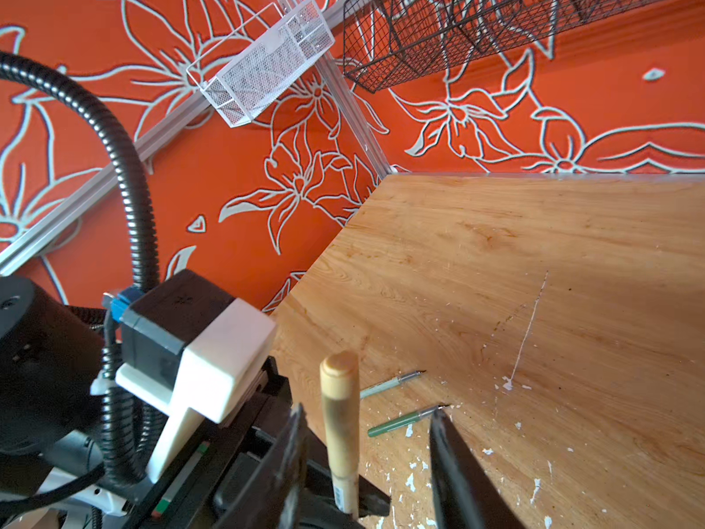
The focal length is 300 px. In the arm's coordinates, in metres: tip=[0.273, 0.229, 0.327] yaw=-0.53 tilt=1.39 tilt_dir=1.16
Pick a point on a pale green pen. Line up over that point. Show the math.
Pale green pen: at (390, 382)
Spot straight below the gripper: below the image
Error right in the image ≈ -0.136 m
Error up in the image ≈ 0.193 m
Image right, in the arm's axes = (cos(yaw), sin(yaw)) = (cos(-0.53), sin(-0.53)) = (0.863, -0.506)
Image up, in the arm's axes = (-sin(yaw), cos(yaw)) = (0.506, 0.863)
Move = error right × image right + error up × image up = -0.136 × (0.863, -0.506) + 0.193 × (0.506, 0.863) = (-0.020, 0.235) m
Target = tip + move = (0.273, 0.229) + (-0.020, 0.235) = (0.253, 0.464) m
Distance to move = √((-0.020)² + 0.235²) = 0.236 m
Lined up to begin with (within 0.02 m)? 0.236 ≥ 0.02, so no
